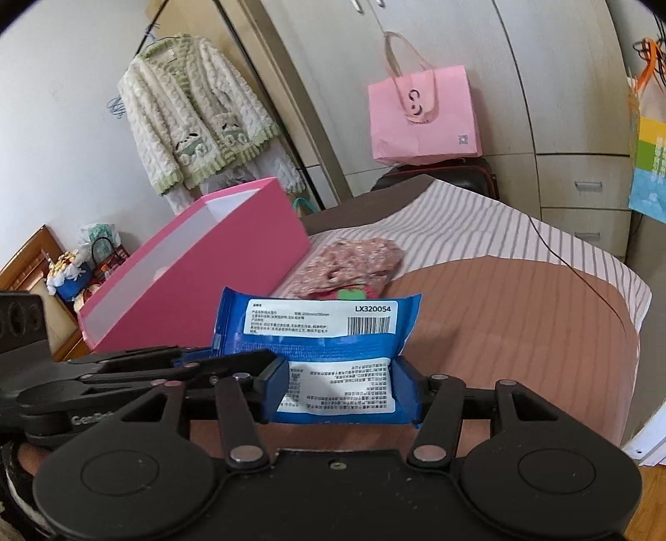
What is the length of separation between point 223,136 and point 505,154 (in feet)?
3.340

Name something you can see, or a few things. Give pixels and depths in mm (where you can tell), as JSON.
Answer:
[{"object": "thin cable", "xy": [582, 278]}, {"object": "fluffy cardigan", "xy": [195, 112], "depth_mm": 959}]

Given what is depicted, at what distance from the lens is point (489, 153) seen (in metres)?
0.802

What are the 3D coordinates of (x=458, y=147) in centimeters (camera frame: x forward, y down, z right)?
(69.3, -37.9, 31.5)

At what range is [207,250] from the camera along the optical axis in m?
0.296

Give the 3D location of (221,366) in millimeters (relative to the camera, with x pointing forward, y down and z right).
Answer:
(134, 33, -53)

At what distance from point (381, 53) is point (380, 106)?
18.6cm

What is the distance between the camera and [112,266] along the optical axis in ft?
4.072

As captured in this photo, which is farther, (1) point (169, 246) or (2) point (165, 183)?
(2) point (165, 183)

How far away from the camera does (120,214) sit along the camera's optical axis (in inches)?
52.34

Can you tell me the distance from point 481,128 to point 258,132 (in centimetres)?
83.6

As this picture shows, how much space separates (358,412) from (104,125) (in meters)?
1.850

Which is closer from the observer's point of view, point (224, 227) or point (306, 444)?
point (306, 444)

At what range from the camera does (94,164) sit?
1149 mm

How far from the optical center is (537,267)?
238 mm

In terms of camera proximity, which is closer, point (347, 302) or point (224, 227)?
point (347, 302)

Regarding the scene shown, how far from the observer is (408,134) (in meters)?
0.767

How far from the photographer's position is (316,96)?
93.1 centimetres
